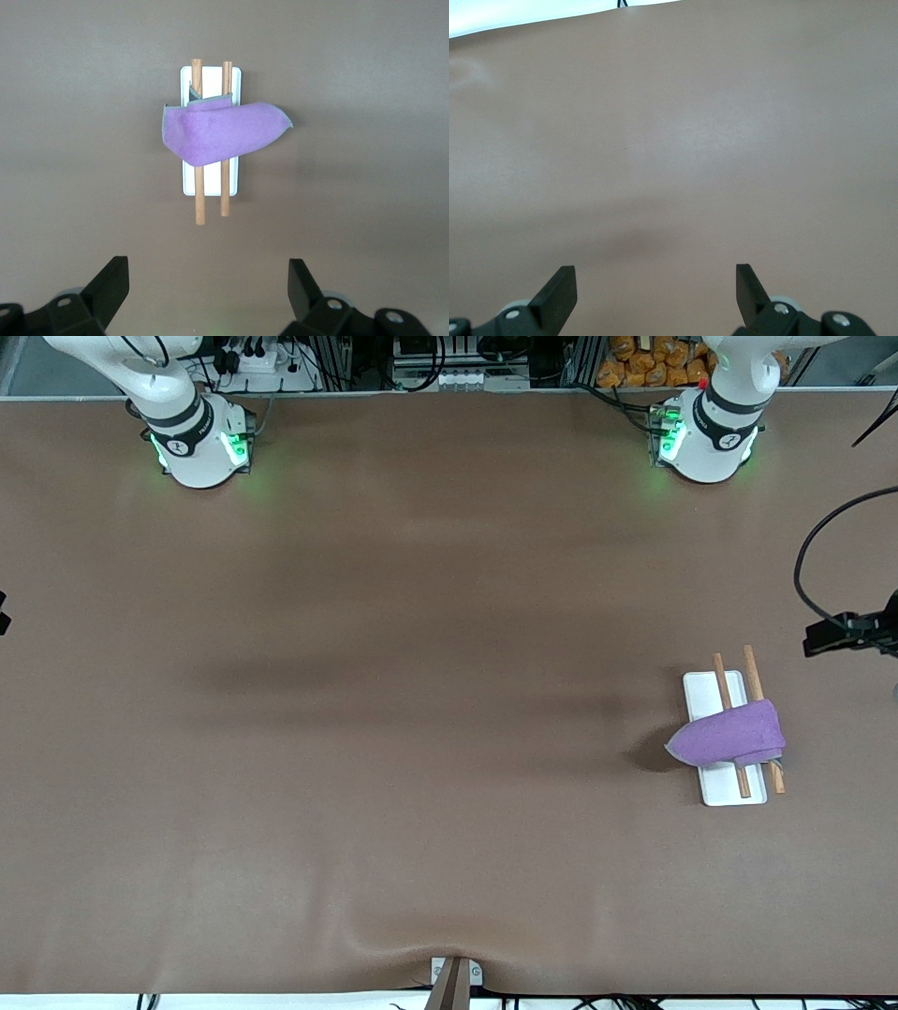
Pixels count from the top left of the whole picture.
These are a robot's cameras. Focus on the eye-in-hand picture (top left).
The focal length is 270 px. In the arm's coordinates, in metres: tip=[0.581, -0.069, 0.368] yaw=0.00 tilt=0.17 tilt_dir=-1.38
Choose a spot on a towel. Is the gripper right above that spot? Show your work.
Towel: at (221, 133)
Going straight down, the gripper lands at: (215, 155)
Gap right in the image: about 0.012 m
Gap up in the image: about 0.057 m
Image right, in the arm's axes = (cos(yaw), sin(yaw)) = (cos(0.00), sin(0.00)) = (1.000, 0.000)
Image up, in the arm's axes = (-sin(yaw), cos(yaw)) = (0.000, 1.000)
Move = gap right * image right + gap up * image up = 0.012 * (1.000, 0.000) + 0.057 * (0.000, 1.000) = (0.012, 0.057) m
Target = tip + move = (0.581, -0.069) + (0.012, 0.057) = (0.593, -0.012) m
Length of the move = sqrt(0.012^2 + 0.057^2) = 0.058 m
Lined up (within 0.02 m)? 0.058 >= 0.02, so no
